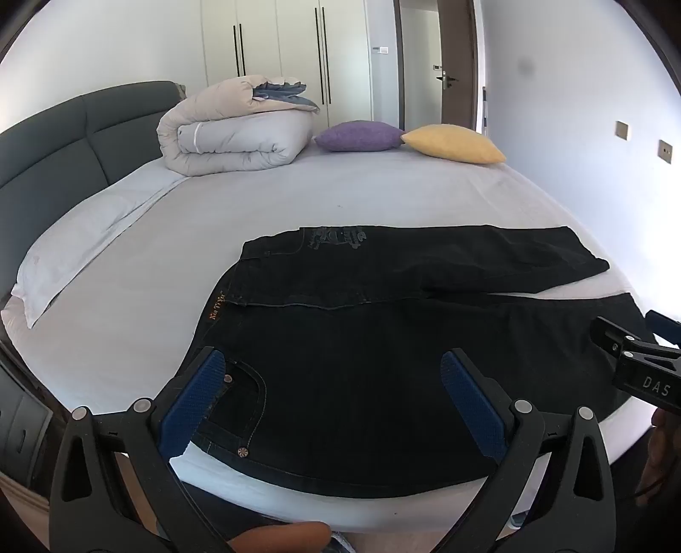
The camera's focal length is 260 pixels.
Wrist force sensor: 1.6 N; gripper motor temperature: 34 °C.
Question: For this image, determine the depth of the pants @ 383,340.
Answer: 0.273 m

Question: What distance is the yellow cushion @ 453,143 from the camera at?
Answer: 0.908 m

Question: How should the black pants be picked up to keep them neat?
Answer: Pinch the waistband and lift slowly.

Question: What is the depth value of the purple cushion @ 360,136?
Answer: 1.090 m

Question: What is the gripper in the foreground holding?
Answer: The gripper is not holding anything.

Question: Less than 2 m from the camera: is that where the bed @ 341,192 is? Return a boolean.
Answer: True

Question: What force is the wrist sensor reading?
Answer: 1.6 N

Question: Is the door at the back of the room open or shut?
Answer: The door is open.

